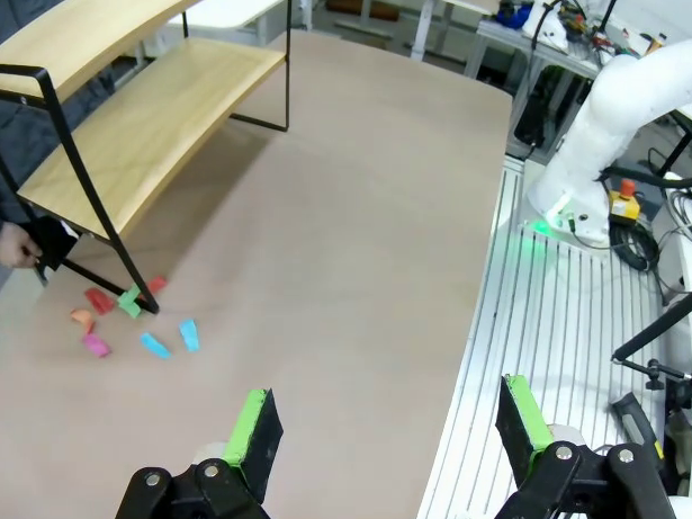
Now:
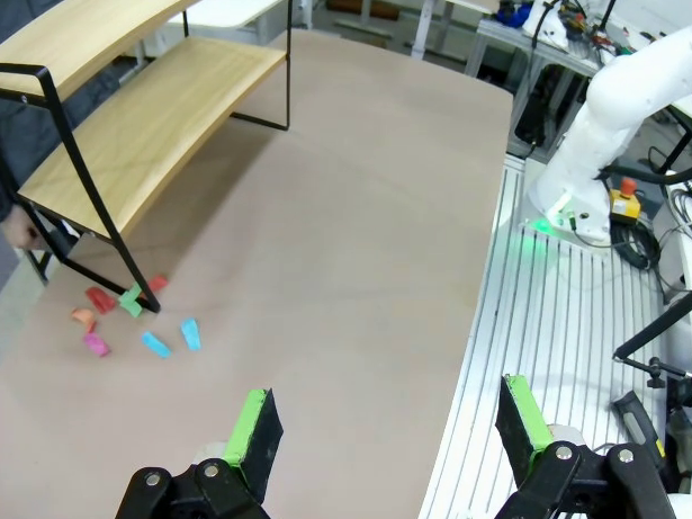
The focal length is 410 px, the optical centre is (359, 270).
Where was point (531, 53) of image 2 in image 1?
[531, 54]
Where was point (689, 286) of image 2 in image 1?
[688, 288]
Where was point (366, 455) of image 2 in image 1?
[364, 456]
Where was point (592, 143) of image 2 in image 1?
[592, 145]
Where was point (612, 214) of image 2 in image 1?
[611, 215]
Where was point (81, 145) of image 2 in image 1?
[80, 147]
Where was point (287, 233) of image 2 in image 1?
[286, 234]
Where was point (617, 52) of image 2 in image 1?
[616, 53]
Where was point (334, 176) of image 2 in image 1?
[333, 177]
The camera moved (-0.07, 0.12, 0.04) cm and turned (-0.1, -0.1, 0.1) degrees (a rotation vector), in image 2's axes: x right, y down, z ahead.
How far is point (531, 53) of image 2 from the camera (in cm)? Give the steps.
Same point in image 1: (531, 54)
Lens distortion: too large to triangulate
Depth ≈ 161.1 cm
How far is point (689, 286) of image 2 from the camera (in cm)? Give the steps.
Same point in image 1: (688, 288)
Lens distortion: too large to triangulate
Depth ≈ 70.9 cm
